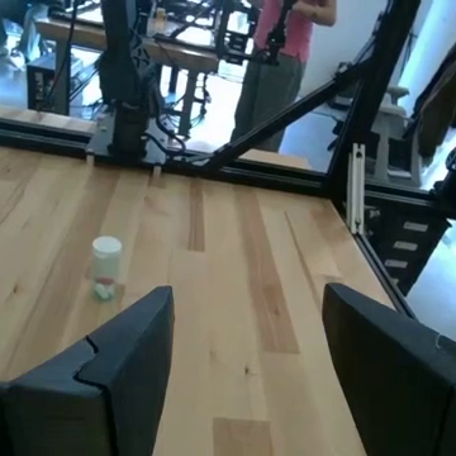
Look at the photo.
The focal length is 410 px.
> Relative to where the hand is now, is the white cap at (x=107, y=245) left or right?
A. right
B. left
B
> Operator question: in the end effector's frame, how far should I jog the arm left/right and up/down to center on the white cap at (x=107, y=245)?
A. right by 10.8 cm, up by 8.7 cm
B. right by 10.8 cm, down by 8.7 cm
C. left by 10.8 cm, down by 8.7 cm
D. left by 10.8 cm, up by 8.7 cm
C
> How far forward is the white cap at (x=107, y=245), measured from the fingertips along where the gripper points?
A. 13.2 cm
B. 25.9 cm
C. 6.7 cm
B
